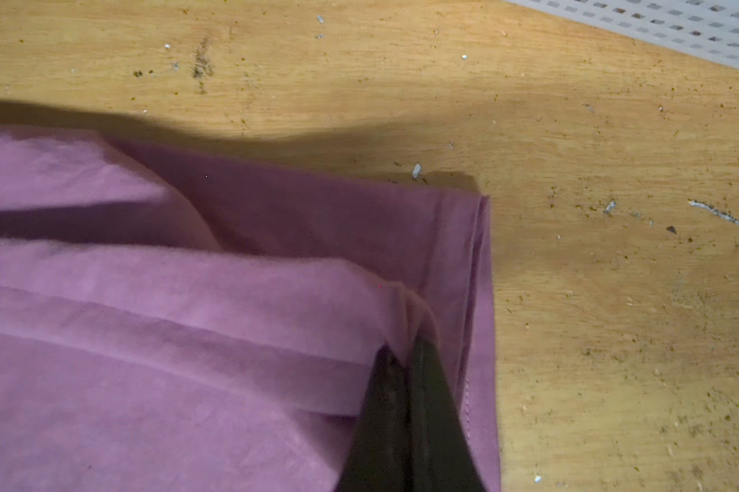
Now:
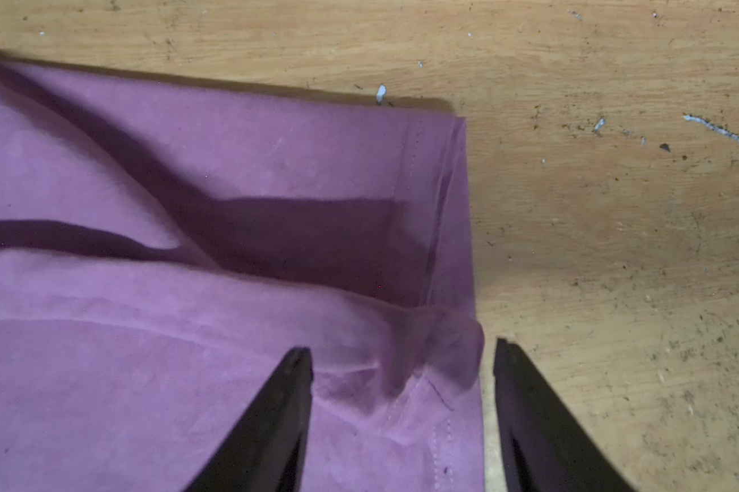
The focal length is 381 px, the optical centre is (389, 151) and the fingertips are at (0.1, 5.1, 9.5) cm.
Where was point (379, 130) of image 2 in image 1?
[414, 202]
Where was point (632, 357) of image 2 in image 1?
[642, 428]
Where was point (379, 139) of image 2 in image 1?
[414, 211]
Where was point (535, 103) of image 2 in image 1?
[551, 184]
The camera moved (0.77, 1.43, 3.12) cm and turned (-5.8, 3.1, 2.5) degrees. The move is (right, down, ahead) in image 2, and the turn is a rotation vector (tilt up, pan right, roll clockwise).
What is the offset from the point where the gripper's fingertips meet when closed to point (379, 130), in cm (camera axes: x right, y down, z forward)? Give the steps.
Same point in image 1: (414, 202)
Lens distortion: small, but non-square pixels can throw off triangulation
Estimated depth ≈ 17.2 cm
Right of the camera = (x - centre x) * depth / focal length = (379 - 389) * 17.2 / 381 = -0.5 cm
Down from the camera = (y - centre y) * depth / focal length = (130 - 151) * 17.2 / 381 = -0.9 cm
Offset = (right, down, depth) - fingertips = (-0.5, -0.9, 17.2) - (0.1, 5.1, 9.5) = (-0.6, -6.0, 7.7) cm
Between the fingers? no
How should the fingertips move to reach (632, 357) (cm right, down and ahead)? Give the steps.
Same point in image 1: (642, 428)
Lens distortion: small
Corrected for the turn = (642, 428) rotated by (5.8, -3.1, -2.5) degrees = (609, 356)
Disparity in x = 609 - 632 = -23 px
Pixels from centre = 609 - 389 = 220 px
Depth = (focal length * move right - pixels from centre * move ahead) / disparity = (381 * 0.77 - 220 * 3.12) / (-23) = (293.37 - 686.4) / (-23) = -393.03 / (-23) = 17.1 cm
Right of the camera ≈ 10.9 cm
Down from the camera ≈ 8.7 cm
Offset = (right, down, depth) - fingertips = (10.9, 8.7, 17.1) - (0.1, 5.1, 9.5) = (10.8, 3.6, 7.6) cm
Between the fingers? no
